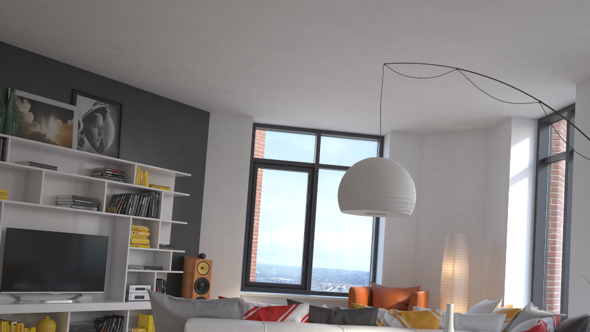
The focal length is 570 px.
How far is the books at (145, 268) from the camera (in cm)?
672.3
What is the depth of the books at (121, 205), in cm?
638.0
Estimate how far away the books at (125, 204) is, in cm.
639.7
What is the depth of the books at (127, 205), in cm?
641.8
